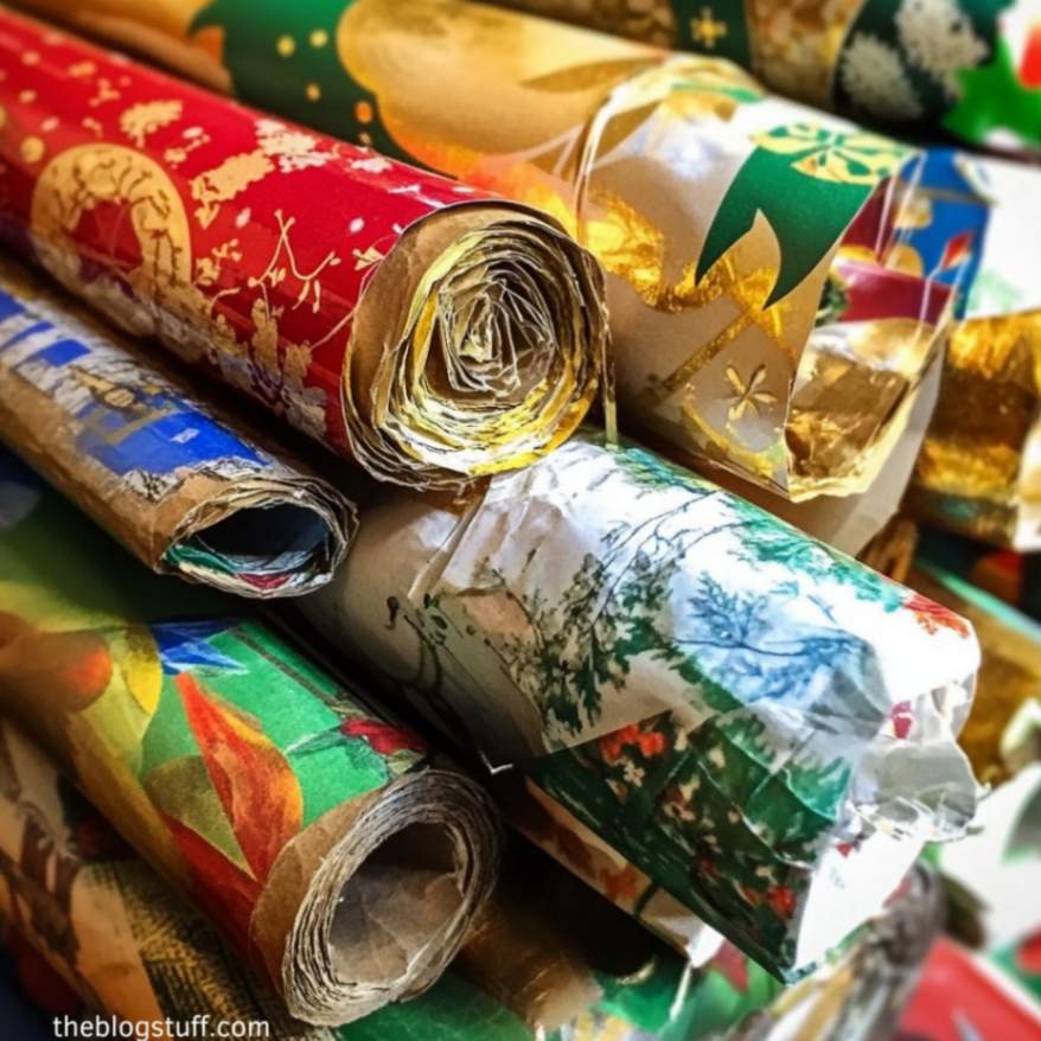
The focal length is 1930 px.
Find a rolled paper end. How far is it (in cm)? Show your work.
Pixel: (474, 347)
Endpoints: (384, 478), (555, 229)
Apparent size = √((555 - 384)² + (478 - 229)²) = 302 px
Real size ≈ 5.4 cm
Depth = focal length · real size / apparent size = 1930 · 5.4 / 302 = 34.5 cm
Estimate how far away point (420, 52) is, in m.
0.406
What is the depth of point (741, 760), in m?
0.310
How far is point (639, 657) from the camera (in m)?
0.321
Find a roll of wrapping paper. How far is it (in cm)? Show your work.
Pixel: (674, 689)
Endpoints: (361, 528), (953, 831)
Apparent size = √((953 - 361)² + (831 - 528)²) = 665 px
Real size ≈ 11.2 cm
Depth = focal length · real size / apparent size = 1930 · 11.2 / 665 = 32.5 cm
